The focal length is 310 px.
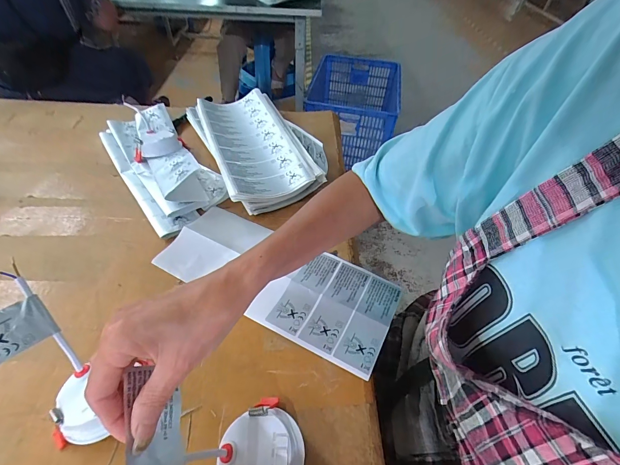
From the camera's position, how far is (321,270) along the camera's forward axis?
1.328ft

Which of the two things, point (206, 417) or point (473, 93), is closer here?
point (473, 93)

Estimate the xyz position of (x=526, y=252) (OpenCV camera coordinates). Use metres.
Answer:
(0.140, 0.013, 0.202)

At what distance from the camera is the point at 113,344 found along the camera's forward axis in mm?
192

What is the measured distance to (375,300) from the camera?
37.9 cm

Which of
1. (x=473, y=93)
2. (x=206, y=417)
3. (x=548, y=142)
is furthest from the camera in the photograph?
(x=206, y=417)

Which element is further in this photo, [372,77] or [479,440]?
[372,77]

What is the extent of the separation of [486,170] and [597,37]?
8.9 cm

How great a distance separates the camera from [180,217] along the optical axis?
17.66 inches

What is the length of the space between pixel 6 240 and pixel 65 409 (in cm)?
28.8

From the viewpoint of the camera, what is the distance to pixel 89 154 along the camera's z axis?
554 millimetres

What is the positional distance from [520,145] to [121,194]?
0.51 m

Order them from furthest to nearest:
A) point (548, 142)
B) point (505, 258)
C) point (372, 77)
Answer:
point (372, 77) > point (505, 258) > point (548, 142)

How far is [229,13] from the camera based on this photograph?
1.36 meters

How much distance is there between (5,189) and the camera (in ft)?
1.58

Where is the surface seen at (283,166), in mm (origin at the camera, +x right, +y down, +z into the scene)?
(-43, -106, 507)

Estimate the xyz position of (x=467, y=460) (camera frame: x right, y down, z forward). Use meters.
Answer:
(0.120, 0.173, 0.238)

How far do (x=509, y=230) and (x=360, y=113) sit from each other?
4.936 ft

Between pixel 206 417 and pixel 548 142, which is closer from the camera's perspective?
pixel 548 142

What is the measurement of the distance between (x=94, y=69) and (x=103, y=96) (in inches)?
4.63

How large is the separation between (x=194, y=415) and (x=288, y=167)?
351 millimetres

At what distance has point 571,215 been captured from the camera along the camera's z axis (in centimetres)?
18.0

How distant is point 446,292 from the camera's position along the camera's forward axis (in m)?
0.26
